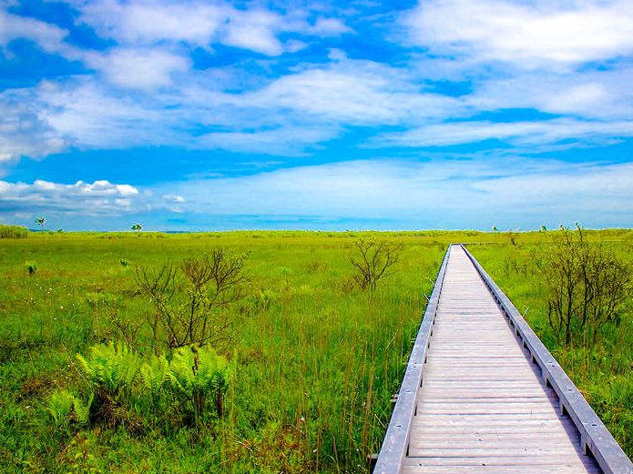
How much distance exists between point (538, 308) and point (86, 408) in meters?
8.62

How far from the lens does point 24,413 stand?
5.25 meters

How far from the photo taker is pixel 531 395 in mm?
4477

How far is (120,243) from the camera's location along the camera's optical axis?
3759 cm

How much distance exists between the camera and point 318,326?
7.73 meters

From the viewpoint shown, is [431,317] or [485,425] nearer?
[485,425]

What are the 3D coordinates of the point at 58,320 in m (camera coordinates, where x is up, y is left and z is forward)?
(-1.62, 4.88, 9.08)

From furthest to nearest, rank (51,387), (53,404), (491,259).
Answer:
1. (491,259)
2. (51,387)
3. (53,404)

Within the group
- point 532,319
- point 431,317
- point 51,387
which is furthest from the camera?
point 532,319

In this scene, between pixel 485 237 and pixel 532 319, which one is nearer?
pixel 532 319

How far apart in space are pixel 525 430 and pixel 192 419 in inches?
135

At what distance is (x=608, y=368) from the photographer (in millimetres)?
5804

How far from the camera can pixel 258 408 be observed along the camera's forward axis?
5079mm

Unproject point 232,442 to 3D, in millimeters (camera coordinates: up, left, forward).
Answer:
(-1885, 751, 4153)

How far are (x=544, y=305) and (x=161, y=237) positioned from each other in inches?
2432

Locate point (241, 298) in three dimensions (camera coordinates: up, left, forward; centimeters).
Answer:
(-146, 170, 1067)

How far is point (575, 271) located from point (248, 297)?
279 inches

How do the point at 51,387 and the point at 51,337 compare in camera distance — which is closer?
the point at 51,387

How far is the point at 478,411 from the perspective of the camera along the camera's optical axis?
416 cm

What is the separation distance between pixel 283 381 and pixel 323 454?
1359 millimetres

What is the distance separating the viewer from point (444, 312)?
9105 millimetres

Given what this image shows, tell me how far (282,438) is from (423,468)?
5.03ft

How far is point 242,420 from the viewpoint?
4.80 metres
